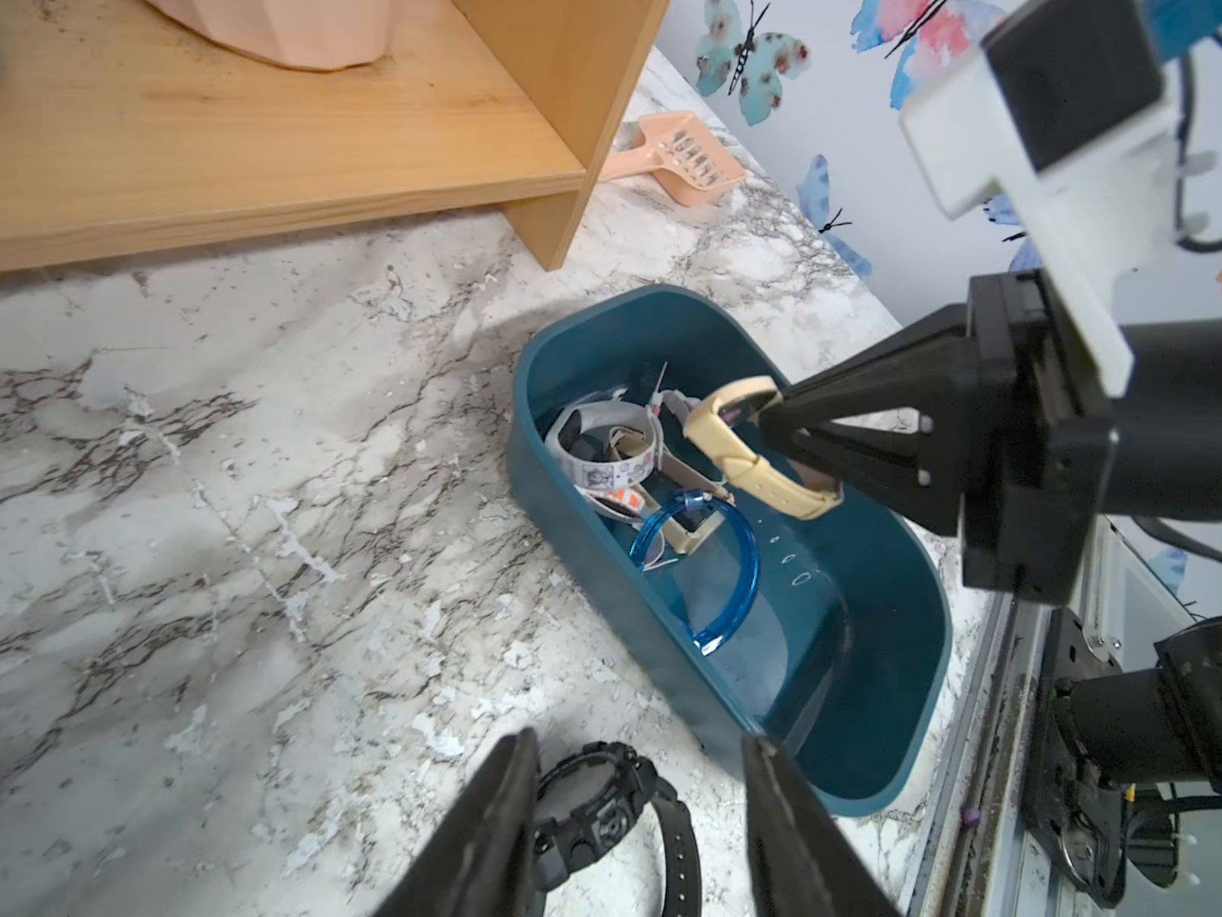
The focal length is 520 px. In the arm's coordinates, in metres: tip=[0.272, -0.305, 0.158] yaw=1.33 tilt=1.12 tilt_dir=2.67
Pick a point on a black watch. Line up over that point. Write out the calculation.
Black watch: at (600, 785)
Where the gripper would land: (479, 804)
Gap right in the picture ≈ 0.034 m
Gap up in the picture ≈ 0.004 m
Picture right, in the arm's axes = (cos(yaw), sin(yaw)) = (cos(1.33), sin(1.33)) = (0.238, 0.971)
Picture up, in the arm's axes = (-sin(yaw), cos(yaw)) = (-0.971, 0.238)
Move = gap right × picture right + gap up × picture up = 0.034 × (0.238, 0.971) + 0.004 × (-0.971, 0.238) = (0.004, 0.034) m
New position = tip + move = (0.272, -0.305) + (0.004, 0.034) = (0.276, -0.271) m
Length of the move = √(0.004² + 0.034²) = 0.034 m
Lined up already (within 0.02 m)? 0.034 ≥ 0.02, so no
